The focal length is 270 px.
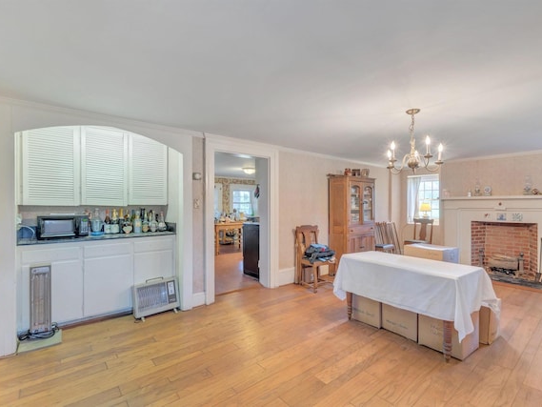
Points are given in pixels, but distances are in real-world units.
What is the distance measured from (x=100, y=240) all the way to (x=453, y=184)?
621 centimetres

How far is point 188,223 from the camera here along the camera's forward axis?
3518 mm

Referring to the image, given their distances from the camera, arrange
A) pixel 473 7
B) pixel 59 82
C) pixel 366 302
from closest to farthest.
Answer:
pixel 473 7, pixel 59 82, pixel 366 302

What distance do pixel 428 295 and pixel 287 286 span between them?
2.43 meters

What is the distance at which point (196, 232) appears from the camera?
3.63 m

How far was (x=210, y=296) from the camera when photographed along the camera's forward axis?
12.1 ft

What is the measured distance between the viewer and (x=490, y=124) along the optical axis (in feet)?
10.0

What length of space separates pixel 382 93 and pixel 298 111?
804mm

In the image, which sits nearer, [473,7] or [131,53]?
[473,7]

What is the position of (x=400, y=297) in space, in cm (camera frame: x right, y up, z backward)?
(122, -89, -255)

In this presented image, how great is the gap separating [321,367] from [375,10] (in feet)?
8.06

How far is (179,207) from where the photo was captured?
11.7ft

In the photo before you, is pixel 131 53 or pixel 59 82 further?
pixel 59 82

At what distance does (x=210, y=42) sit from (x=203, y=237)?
8.49 ft

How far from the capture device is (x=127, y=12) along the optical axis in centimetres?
134

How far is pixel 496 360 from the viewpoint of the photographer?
2299 millimetres

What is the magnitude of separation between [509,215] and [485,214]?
341 millimetres

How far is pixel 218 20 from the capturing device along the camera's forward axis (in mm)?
1383

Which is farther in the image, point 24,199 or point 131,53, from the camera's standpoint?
point 24,199

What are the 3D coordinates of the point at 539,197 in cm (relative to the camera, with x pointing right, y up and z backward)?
(444, 9, -440)

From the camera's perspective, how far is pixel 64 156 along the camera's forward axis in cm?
323

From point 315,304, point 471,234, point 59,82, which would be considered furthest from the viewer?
point 471,234

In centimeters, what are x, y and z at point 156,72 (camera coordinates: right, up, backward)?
(-80, 91, -195)
